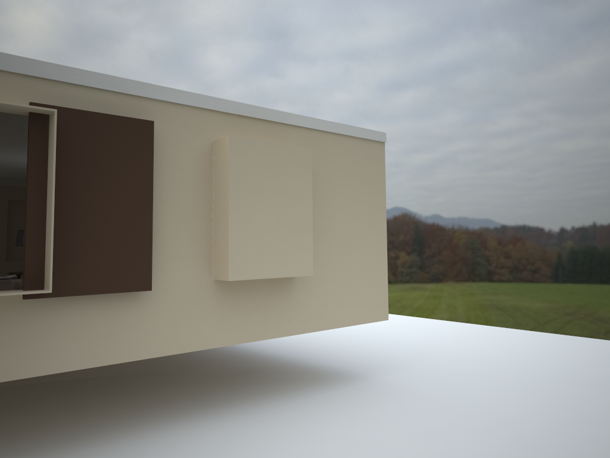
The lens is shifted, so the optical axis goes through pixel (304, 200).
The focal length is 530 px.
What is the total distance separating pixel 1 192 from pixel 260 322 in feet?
28.6

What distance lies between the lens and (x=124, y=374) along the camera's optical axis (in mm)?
6985

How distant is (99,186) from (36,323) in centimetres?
114

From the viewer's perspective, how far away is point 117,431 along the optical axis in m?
4.84

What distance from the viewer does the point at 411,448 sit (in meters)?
4.37

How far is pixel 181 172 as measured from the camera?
4.92 meters

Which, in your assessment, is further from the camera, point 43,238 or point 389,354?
point 389,354

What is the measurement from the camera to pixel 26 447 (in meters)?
4.48

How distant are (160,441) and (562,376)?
195 inches

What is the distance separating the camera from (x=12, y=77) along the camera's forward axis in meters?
4.03

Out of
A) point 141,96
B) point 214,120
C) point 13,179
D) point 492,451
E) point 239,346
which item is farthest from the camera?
point 13,179

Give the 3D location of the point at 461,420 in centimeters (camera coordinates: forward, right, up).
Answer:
(504, 149, -210)

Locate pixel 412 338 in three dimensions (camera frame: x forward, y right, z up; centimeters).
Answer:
(938, 191, -245)

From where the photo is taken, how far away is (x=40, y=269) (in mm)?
3948

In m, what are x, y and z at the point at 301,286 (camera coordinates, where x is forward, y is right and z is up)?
(5.80, -0.04, -0.94)

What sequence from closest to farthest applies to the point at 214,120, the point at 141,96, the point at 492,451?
1. the point at 492,451
2. the point at 141,96
3. the point at 214,120

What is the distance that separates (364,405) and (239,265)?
2.07 metres

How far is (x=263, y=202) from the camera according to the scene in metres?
5.17

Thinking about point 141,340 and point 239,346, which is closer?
point 141,340

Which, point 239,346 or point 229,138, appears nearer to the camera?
point 229,138

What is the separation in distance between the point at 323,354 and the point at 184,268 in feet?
12.8

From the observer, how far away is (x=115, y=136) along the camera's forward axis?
14.4 ft

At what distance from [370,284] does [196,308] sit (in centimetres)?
243
